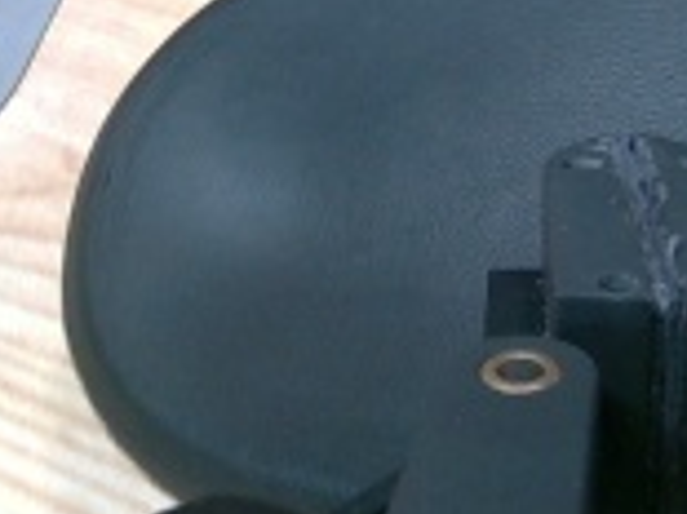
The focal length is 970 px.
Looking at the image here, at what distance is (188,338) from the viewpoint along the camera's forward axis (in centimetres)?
13.7

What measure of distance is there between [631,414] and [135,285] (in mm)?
87

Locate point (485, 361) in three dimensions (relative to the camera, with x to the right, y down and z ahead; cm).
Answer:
(1.1, 0.8, 7.3)

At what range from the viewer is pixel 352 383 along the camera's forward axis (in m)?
0.12

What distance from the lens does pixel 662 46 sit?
0.405 ft

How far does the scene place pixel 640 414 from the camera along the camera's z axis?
77 millimetres

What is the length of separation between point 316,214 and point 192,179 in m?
0.02

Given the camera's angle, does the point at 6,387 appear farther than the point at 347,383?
Yes

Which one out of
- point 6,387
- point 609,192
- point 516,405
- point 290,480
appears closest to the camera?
point 516,405

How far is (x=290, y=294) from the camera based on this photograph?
0.437 ft

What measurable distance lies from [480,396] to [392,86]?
8.0cm

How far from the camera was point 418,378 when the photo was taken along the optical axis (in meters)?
0.12

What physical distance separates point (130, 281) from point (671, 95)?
0.264ft

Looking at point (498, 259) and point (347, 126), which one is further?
point (347, 126)

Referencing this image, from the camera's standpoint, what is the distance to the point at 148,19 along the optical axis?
178 mm

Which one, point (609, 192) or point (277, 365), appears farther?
point (277, 365)

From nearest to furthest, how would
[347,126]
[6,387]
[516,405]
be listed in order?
[516,405], [347,126], [6,387]

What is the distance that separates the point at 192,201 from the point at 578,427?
9.4 cm

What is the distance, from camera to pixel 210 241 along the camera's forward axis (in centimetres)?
14.4

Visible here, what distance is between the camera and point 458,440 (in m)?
0.07

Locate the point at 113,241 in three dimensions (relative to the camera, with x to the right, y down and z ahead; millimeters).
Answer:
(-33, -3, 152)

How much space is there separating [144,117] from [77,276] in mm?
27

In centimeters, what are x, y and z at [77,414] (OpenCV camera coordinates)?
(-3.9, 2.3, 16.1)
